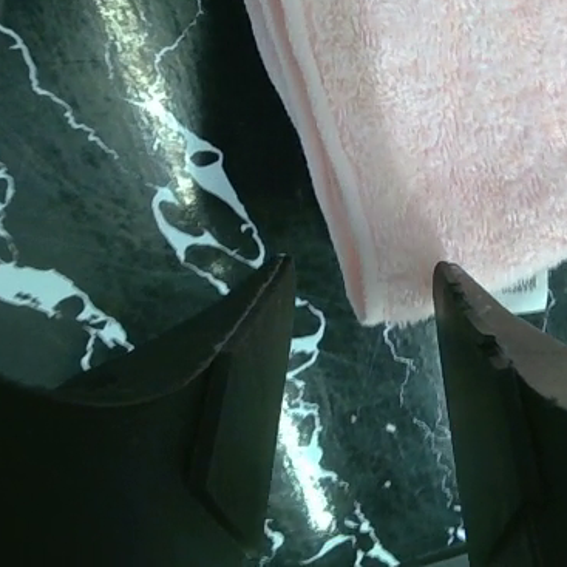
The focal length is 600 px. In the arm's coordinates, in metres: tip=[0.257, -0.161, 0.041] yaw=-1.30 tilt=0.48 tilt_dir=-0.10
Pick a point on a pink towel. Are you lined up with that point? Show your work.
Pink towel: at (539, 37)
Where the gripper would land: (358, 262)
Error right in the picture ≈ 0.047 m
Error up in the picture ≈ 0.056 m
Picture right, in the arm's axes = (cos(yaw), sin(yaw)) = (cos(-1.30), sin(-1.30)) = (0.267, -0.964)
Picture up, in the arm's axes = (-sin(yaw), cos(yaw)) = (0.964, 0.267)
Move = error right · picture right + error up · picture up = 0.047 · (0.267, -0.964) + 0.056 · (0.964, 0.267) = (0.067, -0.030) m
New position = tip + move = (0.257, -0.161) + (0.067, -0.030) = (0.324, -0.191) m
Distance to move = √(0.067² + (-0.030)²) = 0.073 m
Lined up (within 0.02 m)? 0.073 ≥ 0.02, so no
